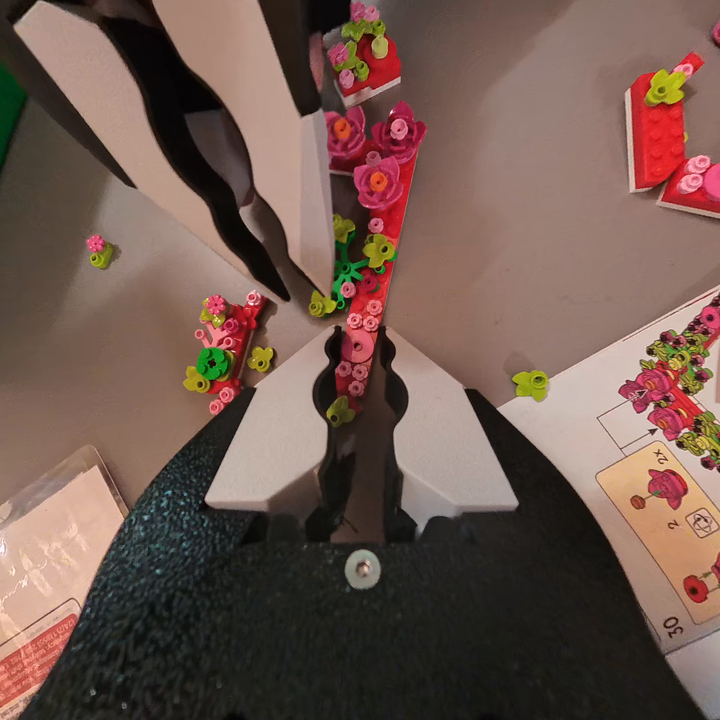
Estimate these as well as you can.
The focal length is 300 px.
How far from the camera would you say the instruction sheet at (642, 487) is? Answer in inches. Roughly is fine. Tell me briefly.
The instruction sheet at (642, 487) appears at a camera distance of 5 inches.

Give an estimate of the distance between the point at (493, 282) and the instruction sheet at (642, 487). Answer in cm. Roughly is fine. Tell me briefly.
The point at (493, 282) and the instruction sheet at (642, 487) are 11 centimetres apart.

